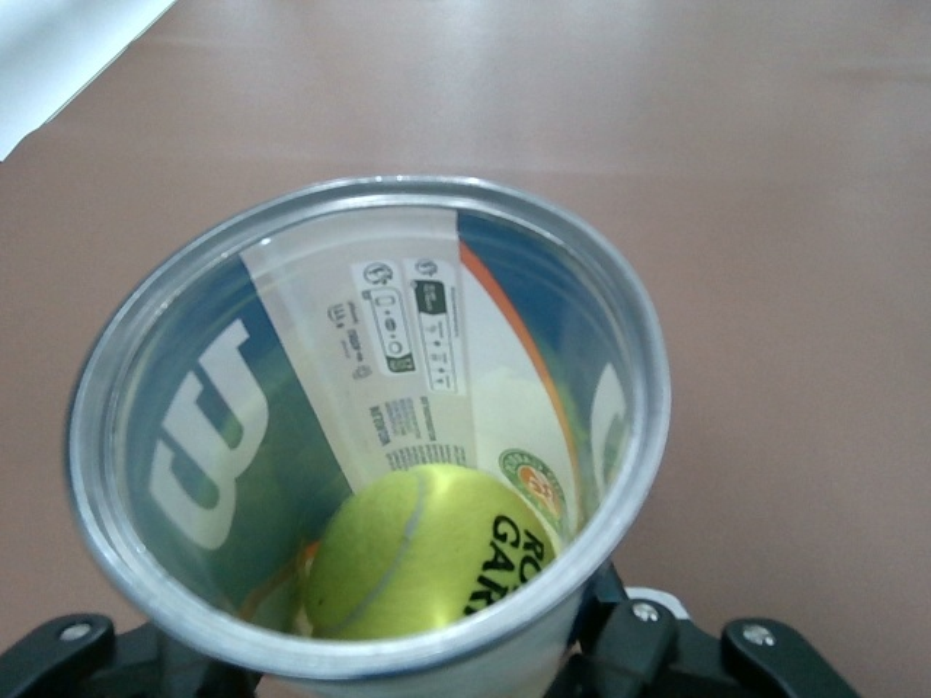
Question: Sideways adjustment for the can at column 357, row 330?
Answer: Left 0.020 meters

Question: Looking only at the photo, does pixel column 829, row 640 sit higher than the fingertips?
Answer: No

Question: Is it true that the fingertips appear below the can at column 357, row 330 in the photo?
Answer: Yes

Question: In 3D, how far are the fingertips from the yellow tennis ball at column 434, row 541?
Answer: 0.024 meters

